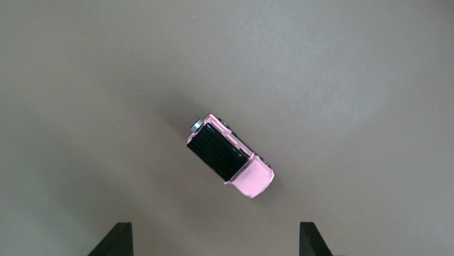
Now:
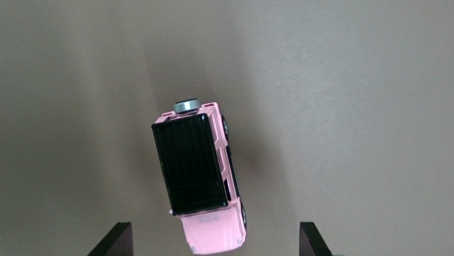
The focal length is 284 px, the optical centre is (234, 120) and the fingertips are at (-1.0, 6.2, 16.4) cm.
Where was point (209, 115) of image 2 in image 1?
[210, 123]
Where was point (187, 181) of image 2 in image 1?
[222, 160]
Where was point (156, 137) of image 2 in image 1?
[193, 150]
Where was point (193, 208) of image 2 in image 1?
[233, 173]
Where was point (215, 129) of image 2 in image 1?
[219, 127]
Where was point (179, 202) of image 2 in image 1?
[224, 173]
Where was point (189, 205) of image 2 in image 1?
[230, 172]
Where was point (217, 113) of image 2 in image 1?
[214, 119]
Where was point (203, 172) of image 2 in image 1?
[226, 151]
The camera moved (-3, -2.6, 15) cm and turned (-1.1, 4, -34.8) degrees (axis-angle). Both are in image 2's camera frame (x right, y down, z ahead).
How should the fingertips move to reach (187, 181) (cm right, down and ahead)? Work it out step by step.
Same point in image 1: (222, 160)
Lens distortion: small
With the camera's turn undone = (222, 160) rotated by (1.1, -4, 34.8) degrees = (184, 135)
Shift in y = 135 - 181 = -46 px
Pixels from centre = 135 - 120 = 15 px
Depth = (focal length × move down - pixels from centre × move ahead) / shift = (284 × (-2.6) - 15 × 15) / (-46) = (-738.4 - 225) / (-46) = -963.4 / (-46) = 20.9 cm
Right of the camera = (x - centre x) × depth / focal length = (187 - 234) × 20.9 / 284 = -3.5 cm
Down from the camera = (y - centre y) × depth / focal length = (181 - 120) × 20.9 / 284 = 4.5 cm
Offset = (right, down, depth) - fingertips = (-3.5, 4.5, 20.9) - (-1.0, 6.2, 16.4) = (-2.5, -1.7, 4.5) cm
Would closing now pinch that exact spot? no
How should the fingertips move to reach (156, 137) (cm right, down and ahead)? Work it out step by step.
Same point in image 1: (193, 150)
Lens distortion: small
With the camera's turn undone = (193, 150) rotated by (1.1, -4, 34.8) degrees = (165, 110)
Shift in y = 110 - 137 = -27 px
Pixels from centre = 110 - 120 = -10 px
Depth = (focal length × move down - pixels from centre × move ahead) / shift = (284 × (-2.6) - (-10) × 15) / (-27) = (-738.4 - (-150)) / (-27) = -588.4 / (-27) = 21.8 cm
Right of the camera = (x - centre x) × depth / focal length = (156 - 234) × 21.8 / 284 = -6.0 cm
Down from the camera = (y - centre y) × depth / focal length = (137 - 120) × 21.8 / 284 = 1.3 cm
Offset = (right, down, depth) - fingertips = (-6.0, 1.3, 21.8) - (-1.0, 6.2, 16.4) = (-5.0, -4.9, 5.4) cm
Would closing now pinch that exact spot? no
